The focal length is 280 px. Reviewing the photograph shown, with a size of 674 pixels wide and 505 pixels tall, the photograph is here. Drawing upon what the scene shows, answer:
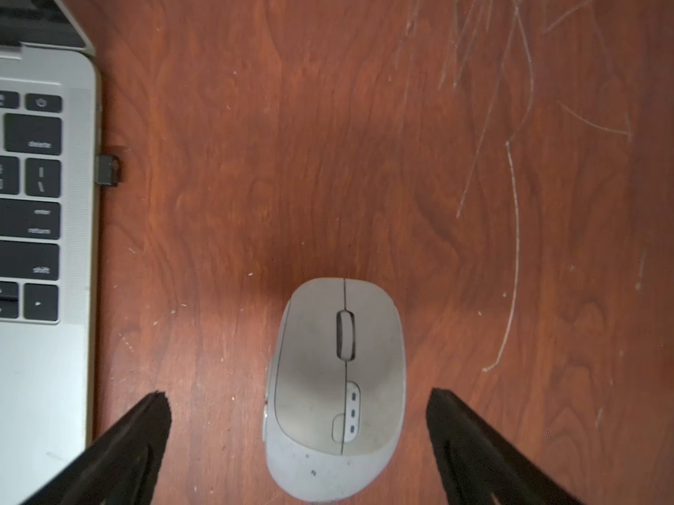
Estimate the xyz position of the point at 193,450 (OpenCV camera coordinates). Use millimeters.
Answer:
(-79, 101, 148)

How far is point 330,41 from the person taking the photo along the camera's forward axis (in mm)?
144

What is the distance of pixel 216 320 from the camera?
144mm

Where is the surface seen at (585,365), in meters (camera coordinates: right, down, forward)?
(0.143, 0.062, 0.188)

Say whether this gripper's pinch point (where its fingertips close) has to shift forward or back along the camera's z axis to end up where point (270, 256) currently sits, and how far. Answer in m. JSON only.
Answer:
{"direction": "forward", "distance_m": 0.052}

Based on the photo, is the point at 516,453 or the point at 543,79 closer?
the point at 516,453

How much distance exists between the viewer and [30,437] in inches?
5.00

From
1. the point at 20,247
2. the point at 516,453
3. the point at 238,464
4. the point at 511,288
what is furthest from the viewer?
the point at 511,288

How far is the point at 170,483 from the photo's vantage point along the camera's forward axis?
0.482 feet

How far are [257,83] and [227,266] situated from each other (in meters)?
0.089

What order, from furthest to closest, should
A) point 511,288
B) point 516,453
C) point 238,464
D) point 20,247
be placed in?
1. point 511,288
2. point 238,464
3. point 20,247
4. point 516,453

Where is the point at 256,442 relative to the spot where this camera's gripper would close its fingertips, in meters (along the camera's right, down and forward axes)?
(-0.033, 0.049, 0.059)

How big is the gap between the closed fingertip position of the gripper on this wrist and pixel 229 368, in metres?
0.071

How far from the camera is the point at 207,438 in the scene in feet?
0.487

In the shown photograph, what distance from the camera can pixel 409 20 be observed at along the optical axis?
0.151 m

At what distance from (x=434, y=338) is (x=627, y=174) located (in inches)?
5.47

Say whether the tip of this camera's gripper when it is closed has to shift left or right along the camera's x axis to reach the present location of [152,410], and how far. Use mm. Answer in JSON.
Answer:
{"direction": "left", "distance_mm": 43}

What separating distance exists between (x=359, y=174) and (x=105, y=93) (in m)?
0.134

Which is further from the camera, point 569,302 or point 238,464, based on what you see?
point 569,302

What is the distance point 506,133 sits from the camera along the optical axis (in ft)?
0.547

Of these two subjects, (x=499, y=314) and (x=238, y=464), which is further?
(x=499, y=314)

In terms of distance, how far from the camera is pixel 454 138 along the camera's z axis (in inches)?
6.35

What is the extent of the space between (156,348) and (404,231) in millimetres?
145

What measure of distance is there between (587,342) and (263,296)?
0.190 m

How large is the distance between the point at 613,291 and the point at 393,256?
132 mm

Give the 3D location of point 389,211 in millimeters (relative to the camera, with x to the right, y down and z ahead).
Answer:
(27, -21, 158)

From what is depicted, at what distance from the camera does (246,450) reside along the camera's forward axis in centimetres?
15.3
